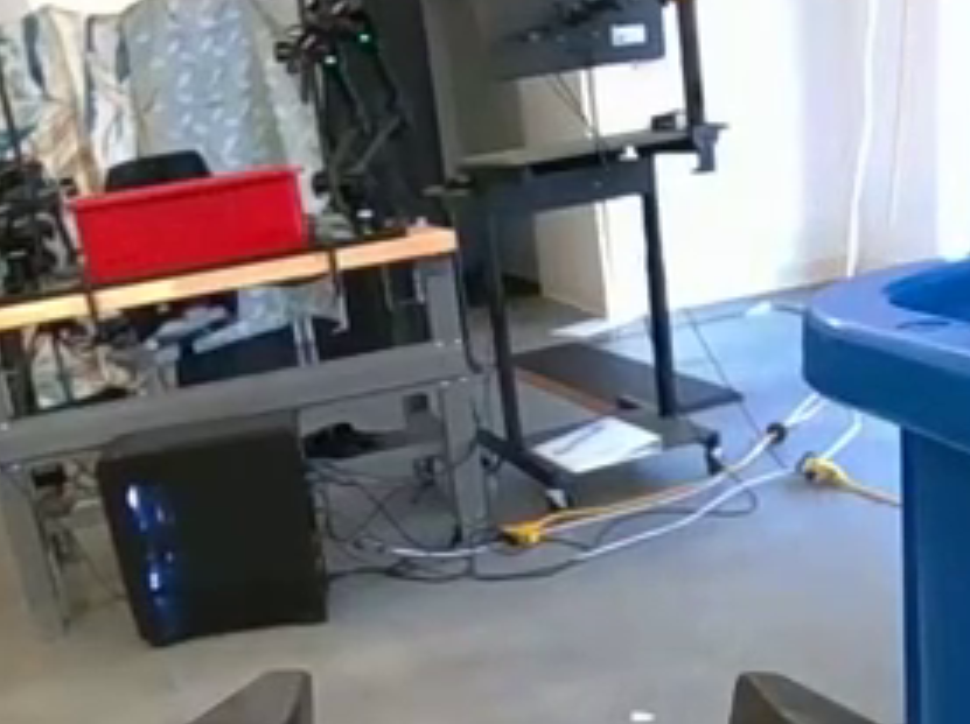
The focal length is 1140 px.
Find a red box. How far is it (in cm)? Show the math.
Location: (190, 225)
Edge pixels: (80, 243), (302, 207)
Apparent size = √((302 − 80)² + (243 − 207)²) = 225 px
Physical size ≈ 53.0 cm
Distance from the camera = focal length × physical size / apparent size = 1140 × 53.0 / 225 = 268.5 cm
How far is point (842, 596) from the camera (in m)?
2.501
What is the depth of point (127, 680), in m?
2.602
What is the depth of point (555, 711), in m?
2.196
